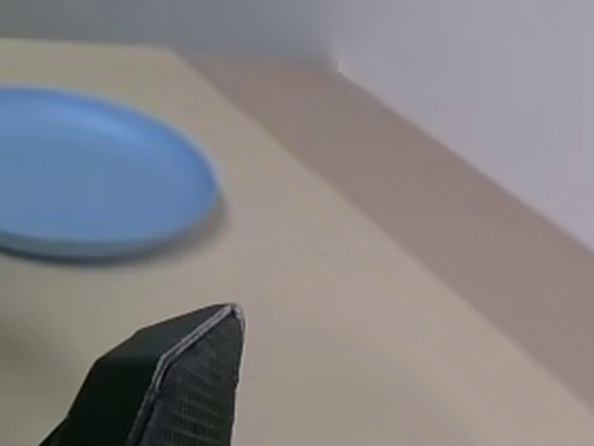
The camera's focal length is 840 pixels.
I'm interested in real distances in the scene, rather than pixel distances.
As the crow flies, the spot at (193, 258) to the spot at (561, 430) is 25 cm.
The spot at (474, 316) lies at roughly 56 cm from the camera.
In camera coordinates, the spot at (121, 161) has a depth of 60 cm.
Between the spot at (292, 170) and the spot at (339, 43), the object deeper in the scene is the spot at (339, 43).
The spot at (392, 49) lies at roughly 84 cm from the camera.
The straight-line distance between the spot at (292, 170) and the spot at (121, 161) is 15 cm.
